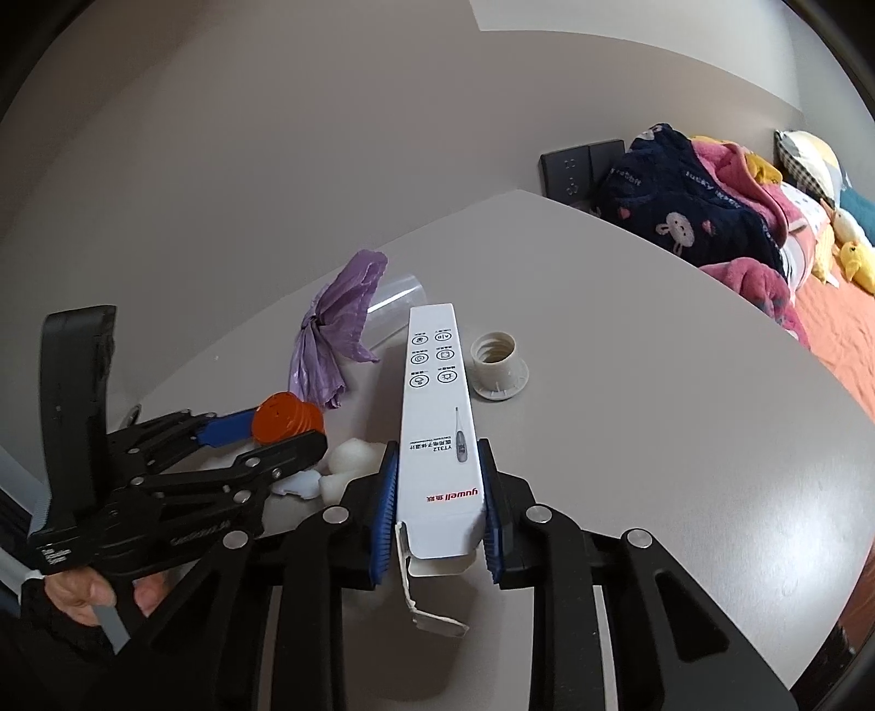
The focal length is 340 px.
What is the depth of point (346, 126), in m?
0.26
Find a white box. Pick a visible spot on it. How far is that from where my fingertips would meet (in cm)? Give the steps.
Where the fingertips would meet: at (441, 461), depth ≈ 12.9 cm
White box: at (438, 514), depth ≈ 8.4 cm
Ahead = object depth − fingertip depth = 8.4 − 12.9 = -4.5 cm
Right of the fingertips ≈ -0.1 cm
Down from the fingertips ≈ 0.3 cm
Distance = √(ahead² + right² + down²) = √((-4.5)² + (-0.1)² + 0.3²) = 4.5 cm
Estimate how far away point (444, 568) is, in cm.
7.9
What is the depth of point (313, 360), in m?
0.21
